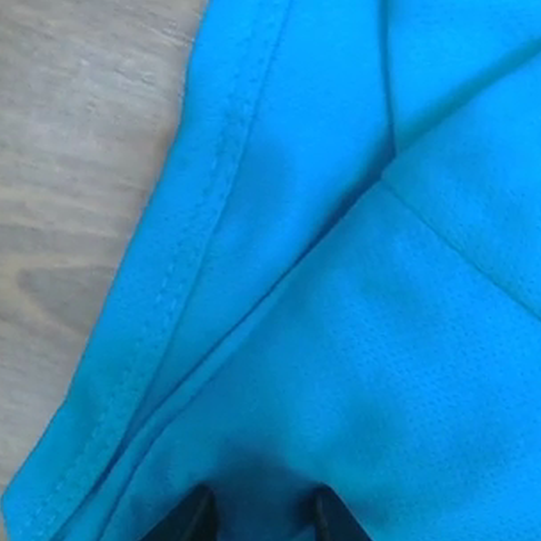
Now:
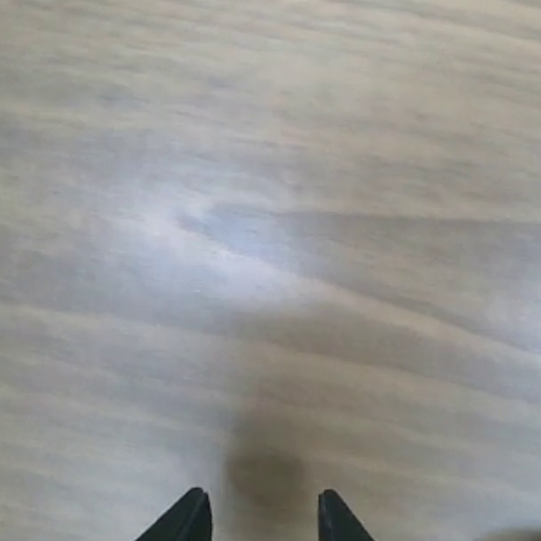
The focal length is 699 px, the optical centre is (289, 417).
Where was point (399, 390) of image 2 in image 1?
out of view
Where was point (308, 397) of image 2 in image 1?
out of view
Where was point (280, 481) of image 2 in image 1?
out of view
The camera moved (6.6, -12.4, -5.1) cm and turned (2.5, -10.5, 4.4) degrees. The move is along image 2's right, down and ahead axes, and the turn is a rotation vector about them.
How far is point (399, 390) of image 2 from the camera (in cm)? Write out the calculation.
In image 1: out of view, so can't triangulate
Depth ≈ 15.4 cm
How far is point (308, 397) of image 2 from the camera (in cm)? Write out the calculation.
In image 1: out of view, so can't triangulate
Depth ≈ 15.6 cm
